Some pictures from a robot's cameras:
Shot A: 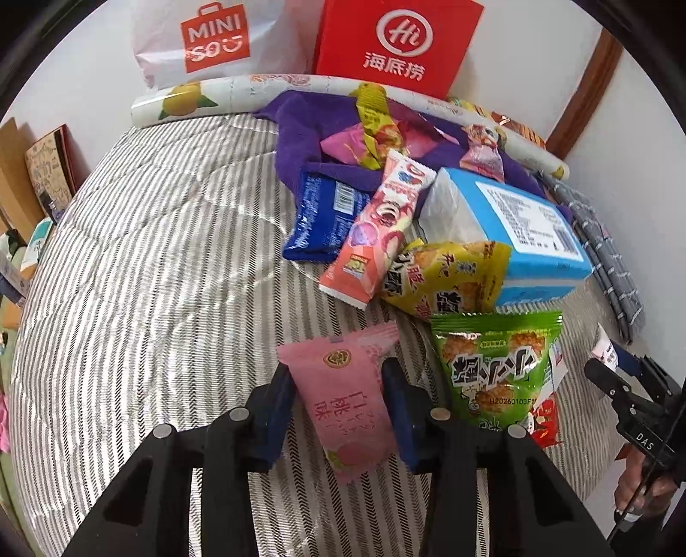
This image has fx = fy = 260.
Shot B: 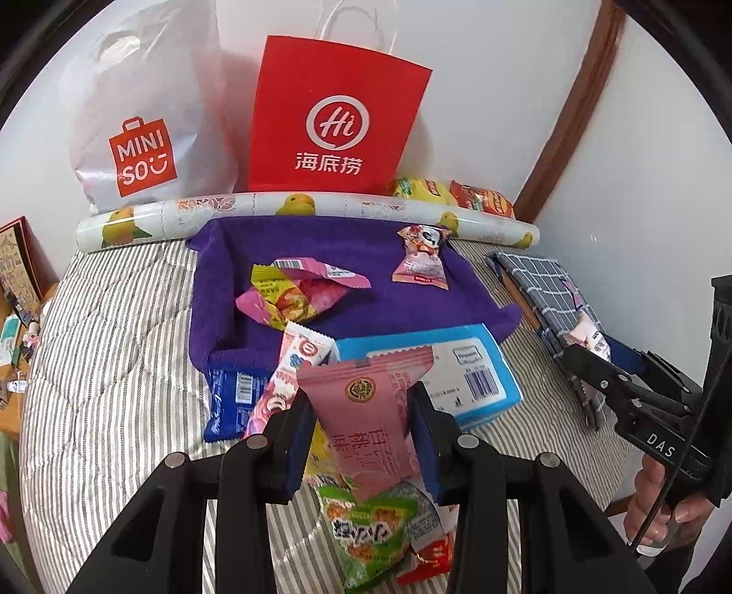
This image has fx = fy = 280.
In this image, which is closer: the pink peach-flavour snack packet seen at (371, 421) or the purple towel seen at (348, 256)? The pink peach-flavour snack packet
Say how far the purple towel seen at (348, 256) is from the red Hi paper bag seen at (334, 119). 192 mm
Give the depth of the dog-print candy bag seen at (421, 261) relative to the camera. 348 mm
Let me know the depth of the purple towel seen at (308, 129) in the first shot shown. 204 mm
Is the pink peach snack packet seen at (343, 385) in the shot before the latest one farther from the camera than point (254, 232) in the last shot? No
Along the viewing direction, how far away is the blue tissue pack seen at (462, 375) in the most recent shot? 214 mm
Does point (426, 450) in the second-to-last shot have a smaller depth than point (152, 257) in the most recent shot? Yes
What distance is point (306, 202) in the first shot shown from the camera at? 153 mm
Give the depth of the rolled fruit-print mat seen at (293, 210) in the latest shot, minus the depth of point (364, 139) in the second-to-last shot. 150 mm
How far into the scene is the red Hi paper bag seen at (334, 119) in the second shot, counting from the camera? 302 mm
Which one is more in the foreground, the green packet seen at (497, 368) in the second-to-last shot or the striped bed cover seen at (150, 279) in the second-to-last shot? The green packet
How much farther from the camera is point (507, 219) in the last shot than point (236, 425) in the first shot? 435 mm
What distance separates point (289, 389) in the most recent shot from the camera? 190 mm
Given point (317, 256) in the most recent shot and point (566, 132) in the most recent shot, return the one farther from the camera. Point (566, 132) in the most recent shot
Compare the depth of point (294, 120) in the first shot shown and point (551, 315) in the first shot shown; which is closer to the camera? Point (551, 315) in the first shot shown
